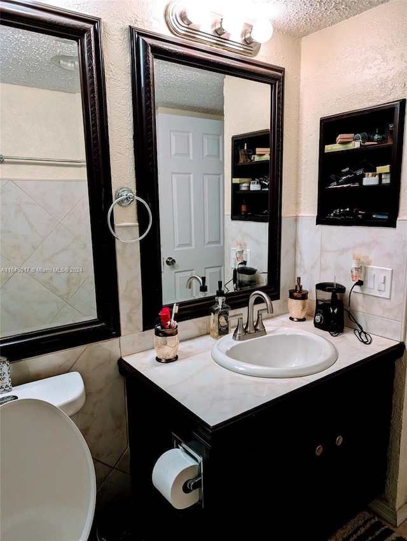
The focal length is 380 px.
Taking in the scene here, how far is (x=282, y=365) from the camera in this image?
1.60m

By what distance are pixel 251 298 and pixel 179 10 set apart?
110 cm

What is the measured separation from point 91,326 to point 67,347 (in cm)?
11

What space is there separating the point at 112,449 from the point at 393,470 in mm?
1207

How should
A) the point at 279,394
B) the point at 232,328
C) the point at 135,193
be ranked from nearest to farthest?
the point at 279,394, the point at 135,193, the point at 232,328

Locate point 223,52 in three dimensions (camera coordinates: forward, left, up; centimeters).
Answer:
(153, -8, 87)

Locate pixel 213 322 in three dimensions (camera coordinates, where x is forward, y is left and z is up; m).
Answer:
(1.60, -0.04, -0.22)

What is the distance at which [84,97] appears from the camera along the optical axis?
1224mm

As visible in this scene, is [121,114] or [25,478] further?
[121,114]

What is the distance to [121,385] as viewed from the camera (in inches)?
56.7

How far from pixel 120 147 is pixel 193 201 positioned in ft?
1.24

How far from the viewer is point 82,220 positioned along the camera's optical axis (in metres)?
1.29

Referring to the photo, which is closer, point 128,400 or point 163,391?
point 163,391

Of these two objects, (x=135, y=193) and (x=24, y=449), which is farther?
(x=135, y=193)

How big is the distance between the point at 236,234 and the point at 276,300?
0.41m

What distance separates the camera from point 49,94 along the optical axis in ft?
3.92

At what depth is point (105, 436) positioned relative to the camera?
1422 millimetres

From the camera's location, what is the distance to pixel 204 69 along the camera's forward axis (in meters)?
1.50

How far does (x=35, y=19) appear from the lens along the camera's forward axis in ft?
3.63

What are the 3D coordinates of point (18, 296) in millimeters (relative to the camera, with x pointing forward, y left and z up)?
(1225, 593, -83)

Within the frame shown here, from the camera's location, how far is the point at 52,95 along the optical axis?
47.1 inches

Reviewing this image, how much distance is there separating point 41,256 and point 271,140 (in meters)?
1.15

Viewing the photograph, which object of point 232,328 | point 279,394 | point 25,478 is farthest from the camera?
point 232,328
